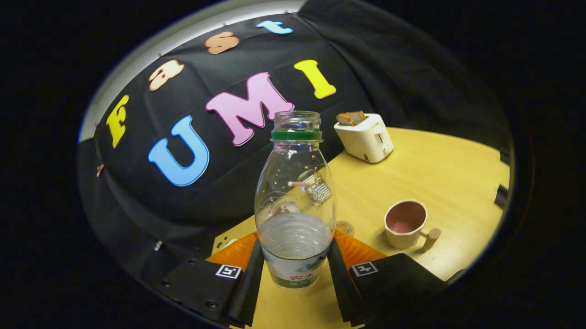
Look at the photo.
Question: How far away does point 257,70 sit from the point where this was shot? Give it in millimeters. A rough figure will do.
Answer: 596 mm

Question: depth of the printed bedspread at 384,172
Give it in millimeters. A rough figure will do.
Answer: not in this picture

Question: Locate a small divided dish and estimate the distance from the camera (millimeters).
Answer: not in view

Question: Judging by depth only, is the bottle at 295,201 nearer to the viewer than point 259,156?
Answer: yes

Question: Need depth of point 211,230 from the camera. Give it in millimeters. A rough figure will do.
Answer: 663 mm

